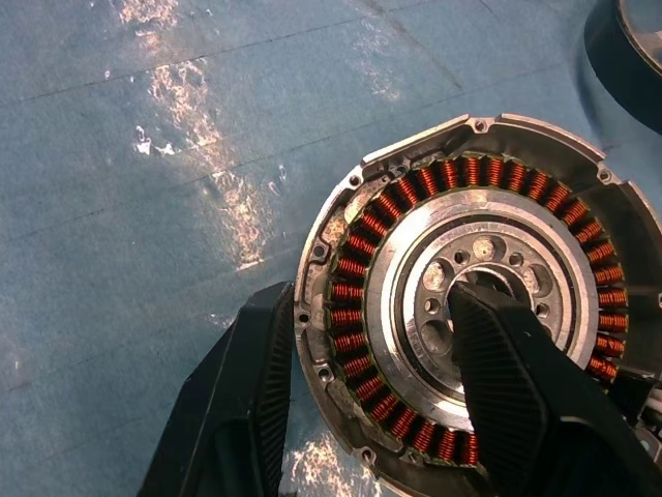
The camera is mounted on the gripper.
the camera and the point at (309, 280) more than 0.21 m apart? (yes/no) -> no
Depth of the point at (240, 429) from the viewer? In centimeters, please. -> 6 cm
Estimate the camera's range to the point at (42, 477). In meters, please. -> 0.10 m
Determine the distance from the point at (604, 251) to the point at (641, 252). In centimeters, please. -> 1 cm
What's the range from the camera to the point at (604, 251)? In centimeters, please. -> 11 cm
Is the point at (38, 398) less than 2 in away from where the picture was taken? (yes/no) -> no
